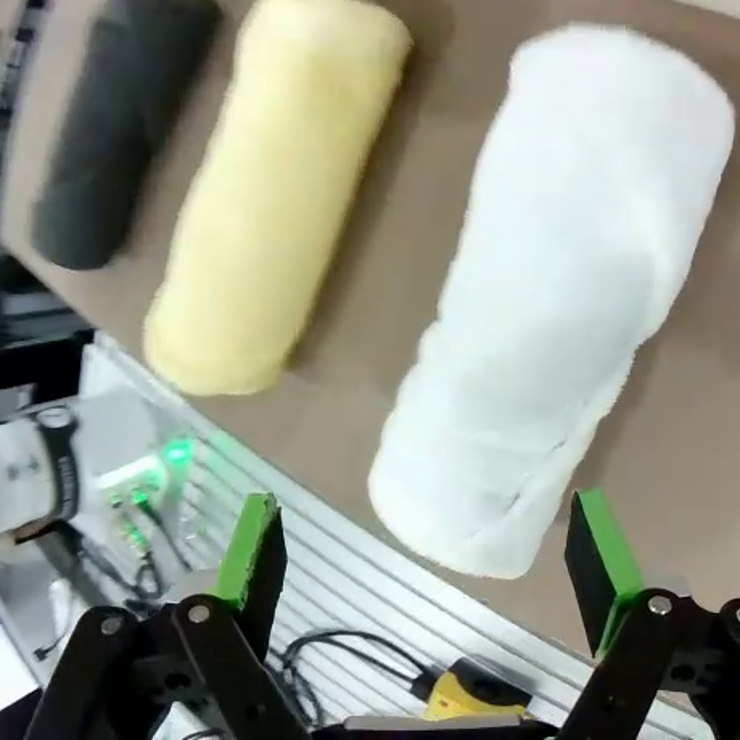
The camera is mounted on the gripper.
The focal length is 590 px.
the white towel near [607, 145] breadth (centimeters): 7
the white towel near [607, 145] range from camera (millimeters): 162
